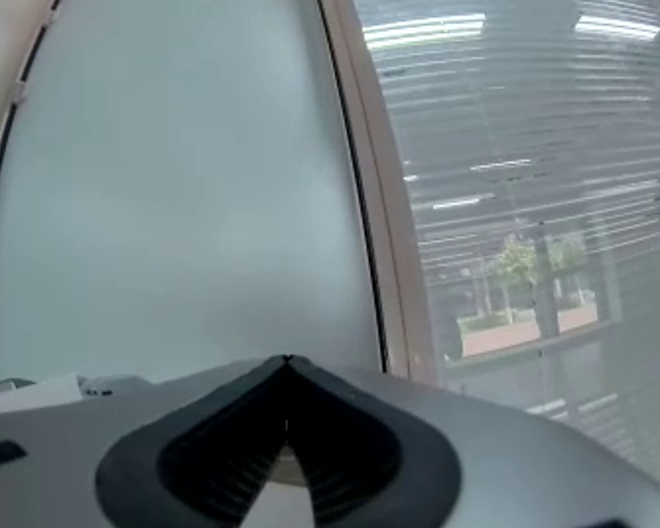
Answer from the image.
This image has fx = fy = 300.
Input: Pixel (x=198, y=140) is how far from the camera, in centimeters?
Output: Around 45.6cm.
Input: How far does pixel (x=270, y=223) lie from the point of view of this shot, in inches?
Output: Around 17.3in.
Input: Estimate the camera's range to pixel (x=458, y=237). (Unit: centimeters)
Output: Around 40.0cm.
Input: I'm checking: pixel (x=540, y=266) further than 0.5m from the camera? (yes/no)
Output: No.
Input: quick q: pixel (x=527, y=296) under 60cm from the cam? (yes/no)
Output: Yes.
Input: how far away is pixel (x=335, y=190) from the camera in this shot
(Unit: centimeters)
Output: Around 43.2cm.
